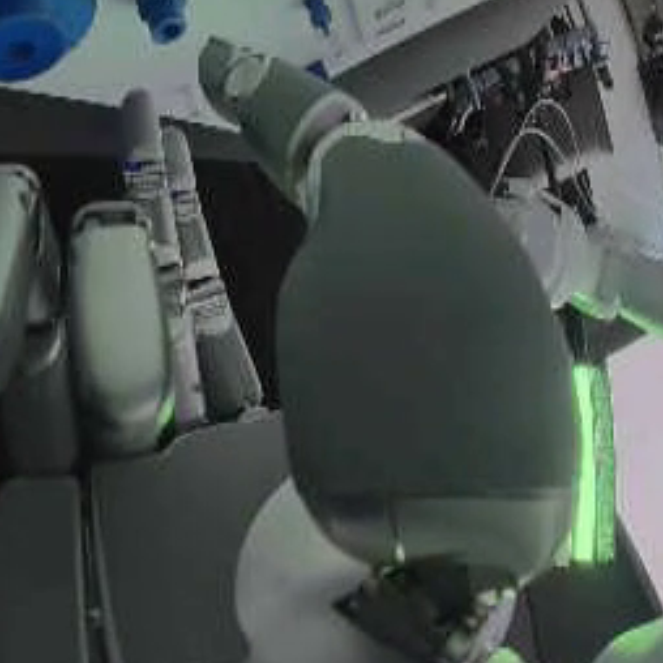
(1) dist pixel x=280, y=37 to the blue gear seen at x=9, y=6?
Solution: About 18 centimeters, straight-line.
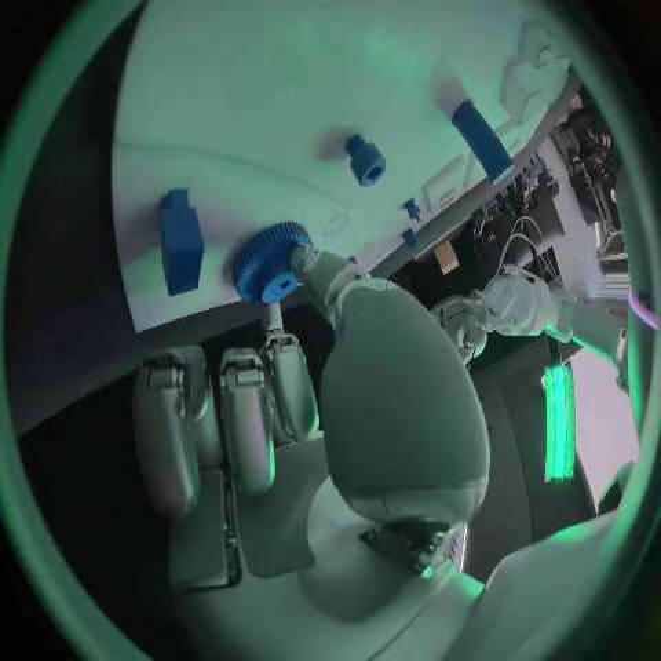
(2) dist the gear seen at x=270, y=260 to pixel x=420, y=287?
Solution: About 256 centimeters, straight-line.
